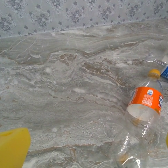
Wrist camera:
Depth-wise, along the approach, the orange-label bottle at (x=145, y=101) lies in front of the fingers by 6.8 in.
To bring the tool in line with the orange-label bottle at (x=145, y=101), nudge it right.
